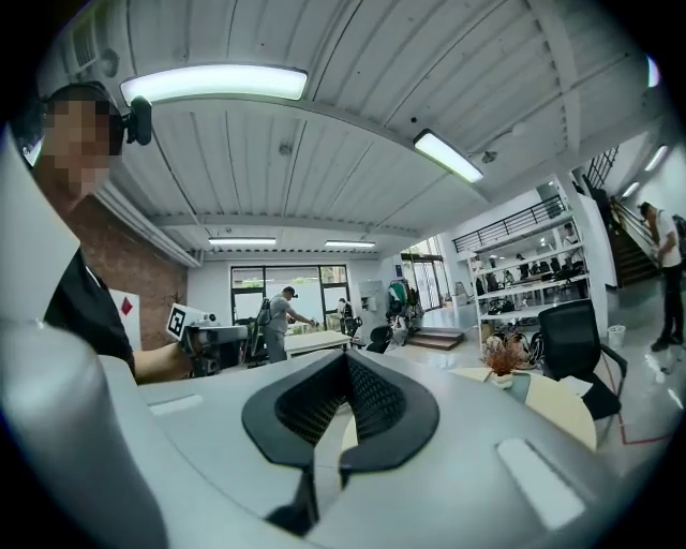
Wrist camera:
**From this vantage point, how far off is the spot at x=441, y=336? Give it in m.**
About 3.254 m from the camera.

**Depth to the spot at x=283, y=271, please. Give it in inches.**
Estimated at 184.6 in.

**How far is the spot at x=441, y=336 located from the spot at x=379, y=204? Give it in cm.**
They're about 318.4 cm apart.

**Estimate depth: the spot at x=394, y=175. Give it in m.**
Depth: 2.011 m.

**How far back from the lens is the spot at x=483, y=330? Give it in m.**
It's about 2.170 m away.

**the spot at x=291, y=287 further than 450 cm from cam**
no

